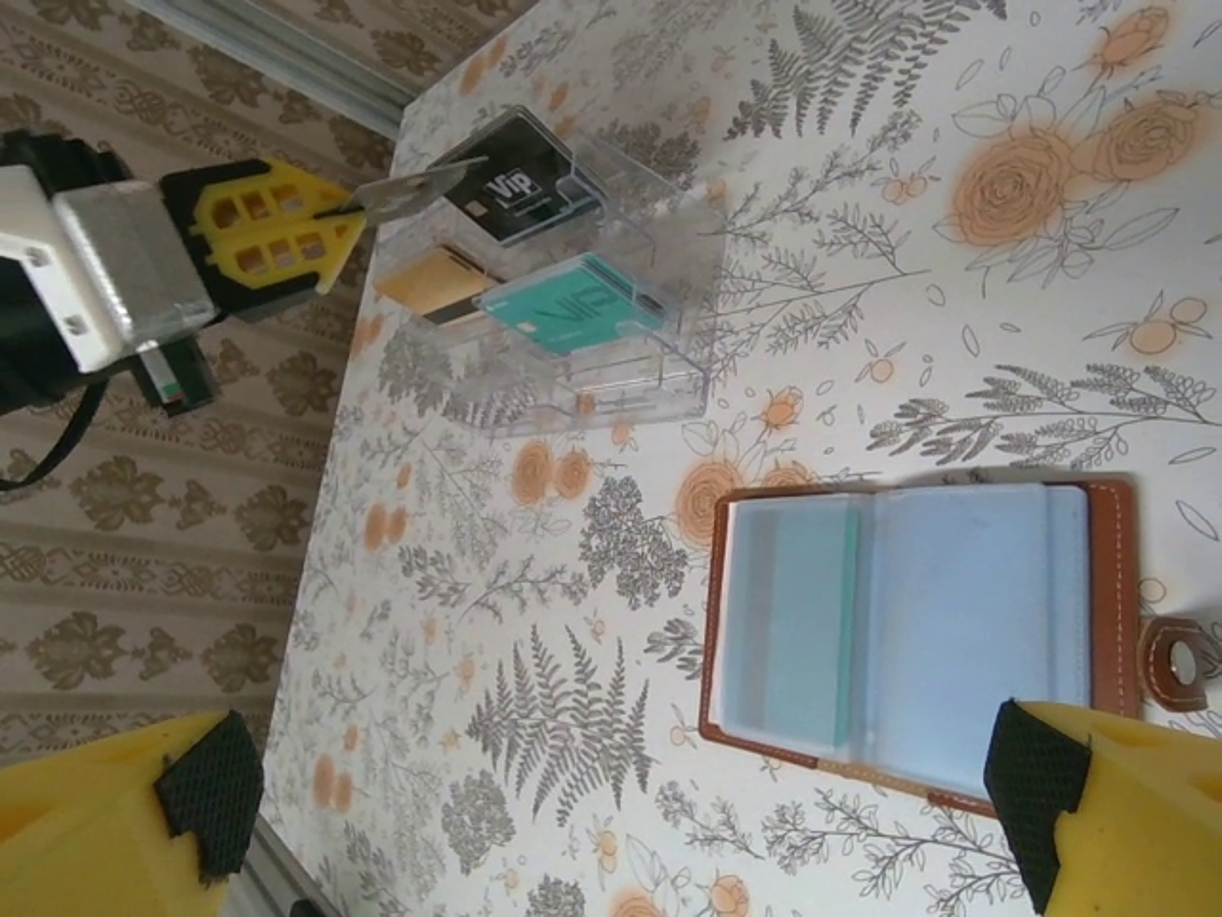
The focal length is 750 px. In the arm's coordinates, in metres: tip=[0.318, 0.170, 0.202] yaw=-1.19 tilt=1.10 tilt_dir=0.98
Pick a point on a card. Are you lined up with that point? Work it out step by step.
Card: at (785, 614)
Spot straight below the gripper: (1111, 742)
Error right in the picture ≈ -0.097 m
Error up in the picture ≈ 0.048 m
Picture right, in the arm's axes = (cos(yaw), sin(yaw)) = (cos(-1.19), sin(-1.19)) = (0.372, -0.928)
Picture up, in the arm's axes = (-sin(yaw), cos(yaw)) = (0.928, 0.372)
Move = error right * picture right + error up * picture up = -0.097 * (0.372, -0.928) + 0.048 * (0.928, 0.372) = (0.008, 0.108) m
New position = tip + move = (0.318, 0.170) + (0.008, 0.108) = (0.326, 0.278) m
Length of the move = sqrt(0.008^2 + 0.108^2) = 0.108 m
Lined up (within 0.02 m)? 0.108 >= 0.02, so no
